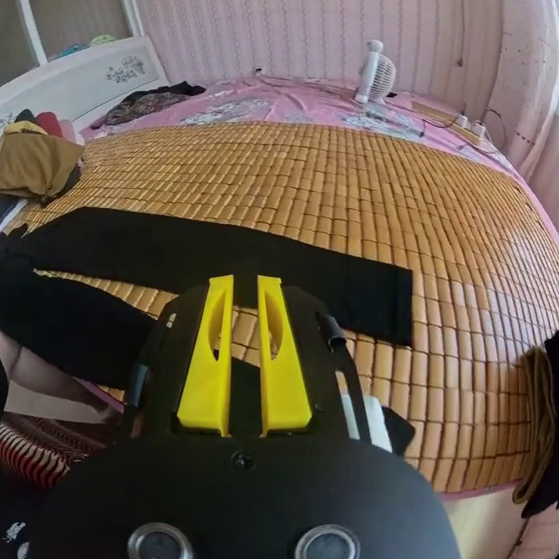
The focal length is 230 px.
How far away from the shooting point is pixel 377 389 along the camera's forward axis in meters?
0.25

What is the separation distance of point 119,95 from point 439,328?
2116 mm

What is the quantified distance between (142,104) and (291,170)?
3.890 feet

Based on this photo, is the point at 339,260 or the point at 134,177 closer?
the point at 339,260

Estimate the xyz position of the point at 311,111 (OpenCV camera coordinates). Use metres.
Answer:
(0.146, -0.664, 0.800)

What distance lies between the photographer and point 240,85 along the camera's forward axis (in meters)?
1.19

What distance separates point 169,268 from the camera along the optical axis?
33.9 cm

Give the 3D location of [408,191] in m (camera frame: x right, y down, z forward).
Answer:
(0.293, -0.193, 0.469)

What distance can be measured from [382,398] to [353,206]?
1.101 ft

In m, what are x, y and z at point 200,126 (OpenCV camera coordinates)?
(-0.284, -0.581, 0.744)

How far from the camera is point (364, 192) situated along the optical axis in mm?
462

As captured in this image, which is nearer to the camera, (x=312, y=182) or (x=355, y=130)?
(x=312, y=182)

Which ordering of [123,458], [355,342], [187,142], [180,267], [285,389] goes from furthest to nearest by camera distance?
1. [187,142]
2. [180,267]
3. [355,342]
4. [285,389]
5. [123,458]

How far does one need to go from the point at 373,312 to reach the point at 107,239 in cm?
48.7

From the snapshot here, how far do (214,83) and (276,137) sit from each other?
131.8 centimetres

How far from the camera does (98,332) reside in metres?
0.27

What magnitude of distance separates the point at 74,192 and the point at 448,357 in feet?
3.21

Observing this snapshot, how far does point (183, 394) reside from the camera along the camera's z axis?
61 millimetres

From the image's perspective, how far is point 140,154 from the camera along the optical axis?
62.4 cm

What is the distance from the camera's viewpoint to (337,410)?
6.2cm

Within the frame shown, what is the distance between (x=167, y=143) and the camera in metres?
0.66

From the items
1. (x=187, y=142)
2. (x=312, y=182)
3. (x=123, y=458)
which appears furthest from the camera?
(x=187, y=142)

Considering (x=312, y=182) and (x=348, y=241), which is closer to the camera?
(x=348, y=241)
